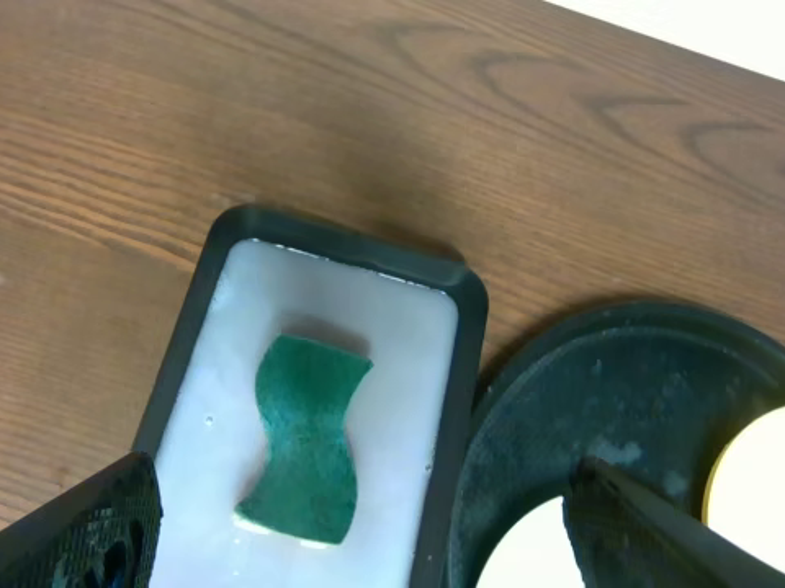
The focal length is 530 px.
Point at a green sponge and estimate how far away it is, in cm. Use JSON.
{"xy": [300, 503], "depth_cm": 30.5}
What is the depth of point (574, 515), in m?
0.09
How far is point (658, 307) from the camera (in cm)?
39.8
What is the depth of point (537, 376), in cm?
38.0
